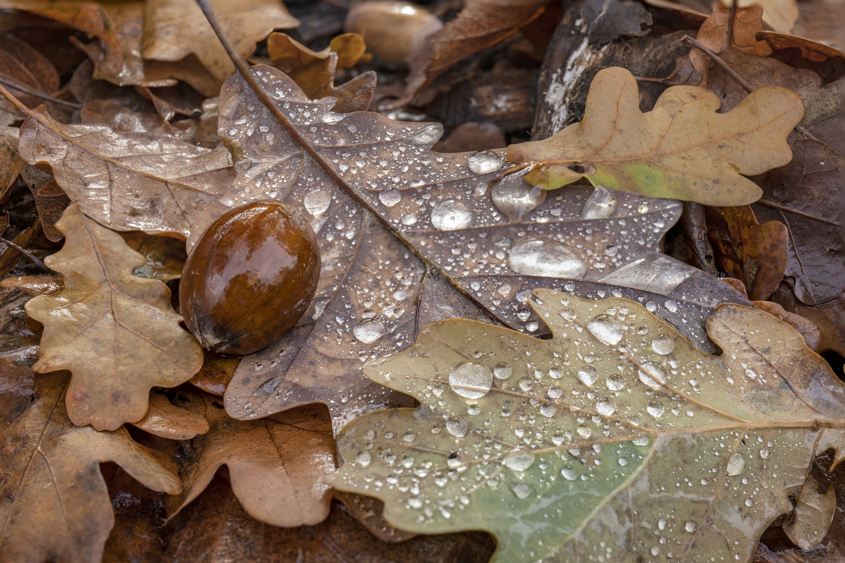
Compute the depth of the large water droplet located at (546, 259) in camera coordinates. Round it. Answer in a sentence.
It's about 9 cm away.

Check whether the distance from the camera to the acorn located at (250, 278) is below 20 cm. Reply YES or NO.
YES

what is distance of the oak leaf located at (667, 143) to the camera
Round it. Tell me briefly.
Close to 9 cm.

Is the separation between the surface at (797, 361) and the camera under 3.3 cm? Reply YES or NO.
NO

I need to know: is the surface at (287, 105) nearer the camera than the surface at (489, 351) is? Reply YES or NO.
NO

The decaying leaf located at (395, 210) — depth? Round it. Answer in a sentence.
It's 9 cm away.

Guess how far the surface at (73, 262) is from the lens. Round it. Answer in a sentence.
It's about 9 cm away.

